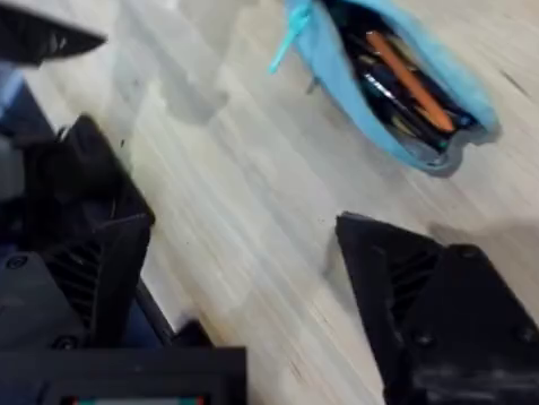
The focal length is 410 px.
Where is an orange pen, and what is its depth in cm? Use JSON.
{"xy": [436, 115], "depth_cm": 33.8}
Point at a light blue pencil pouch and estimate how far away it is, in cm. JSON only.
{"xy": [314, 35], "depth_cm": 37.2}
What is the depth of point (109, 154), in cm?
57.1
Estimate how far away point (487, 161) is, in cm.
36.1
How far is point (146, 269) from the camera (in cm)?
54.5
